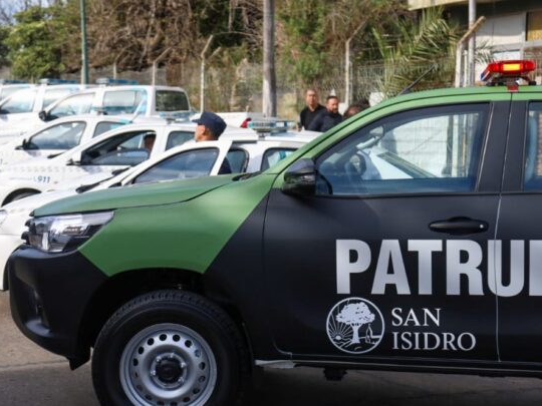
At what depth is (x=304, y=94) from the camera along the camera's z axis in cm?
2208

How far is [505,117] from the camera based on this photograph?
16.8 ft

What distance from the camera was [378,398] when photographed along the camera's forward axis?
6251 millimetres

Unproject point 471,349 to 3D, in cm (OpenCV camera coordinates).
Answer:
(98, 71, 499)

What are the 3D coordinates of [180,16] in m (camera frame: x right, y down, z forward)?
(-2.93, -6.02, 33.07)

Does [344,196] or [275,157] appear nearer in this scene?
[344,196]

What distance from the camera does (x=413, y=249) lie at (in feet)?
16.3

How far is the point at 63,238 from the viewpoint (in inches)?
214

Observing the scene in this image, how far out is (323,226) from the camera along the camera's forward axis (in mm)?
5101

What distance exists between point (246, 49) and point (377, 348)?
2688 centimetres

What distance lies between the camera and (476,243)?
493cm

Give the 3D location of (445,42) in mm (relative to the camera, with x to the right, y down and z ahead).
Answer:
(3276, -3021, 19269)

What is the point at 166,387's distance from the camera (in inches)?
209

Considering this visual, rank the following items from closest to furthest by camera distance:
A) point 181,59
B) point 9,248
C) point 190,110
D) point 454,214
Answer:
point 454,214
point 9,248
point 190,110
point 181,59

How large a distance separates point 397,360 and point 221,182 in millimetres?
1349

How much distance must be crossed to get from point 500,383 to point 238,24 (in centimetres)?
2725

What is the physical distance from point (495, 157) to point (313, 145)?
3.06 feet

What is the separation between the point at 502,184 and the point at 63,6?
35608 millimetres

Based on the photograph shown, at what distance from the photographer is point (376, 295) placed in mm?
5033

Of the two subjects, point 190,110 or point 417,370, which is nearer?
point 417,370

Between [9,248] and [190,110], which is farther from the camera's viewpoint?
[190,110]

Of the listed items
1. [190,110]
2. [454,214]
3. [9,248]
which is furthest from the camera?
[190,110]

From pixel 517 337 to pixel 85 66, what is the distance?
26.0 meters
